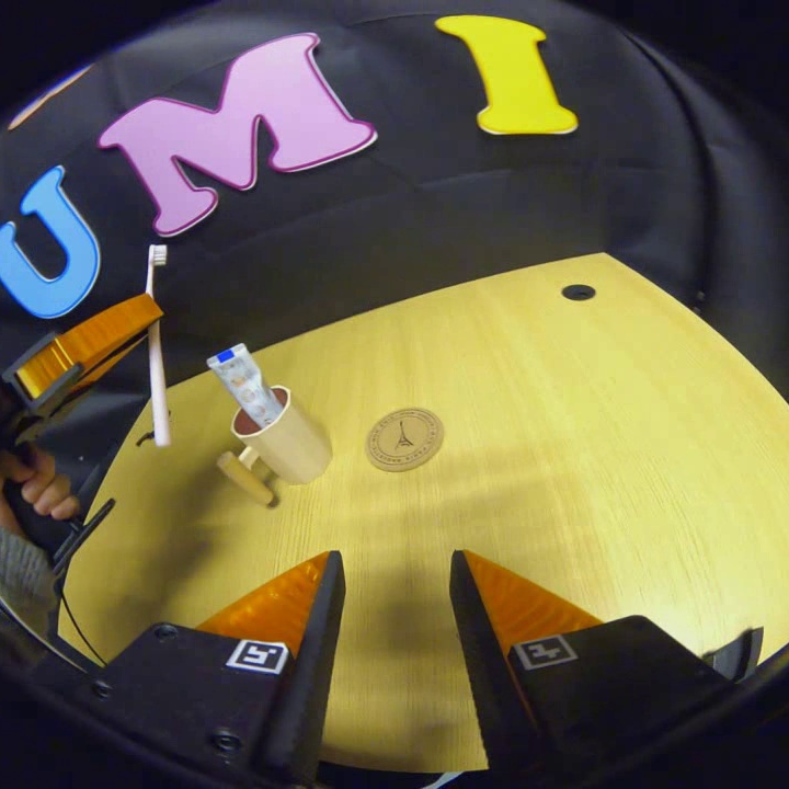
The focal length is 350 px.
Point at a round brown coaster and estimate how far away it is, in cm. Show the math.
Pixel: (406, 439)
Edges: (366, 449), (442, 430)
Size in the image = sqrt((442 - 366)^2 + (449 - 430)^2) = 78 px
Physical size ≈ 9.0 cm
Distance = focal length * physical size / size in the image = 350 * 9.0 / 78 = 40.4 cm
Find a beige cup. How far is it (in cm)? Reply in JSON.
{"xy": [289, 439], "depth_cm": 35.7}
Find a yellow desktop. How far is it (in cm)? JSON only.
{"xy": [563, 439], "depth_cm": 30.8}
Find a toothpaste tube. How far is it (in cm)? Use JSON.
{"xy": [244, 381], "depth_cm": 33.7}
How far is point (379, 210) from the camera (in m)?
0.46
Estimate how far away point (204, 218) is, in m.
0.41
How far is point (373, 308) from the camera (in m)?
0.64
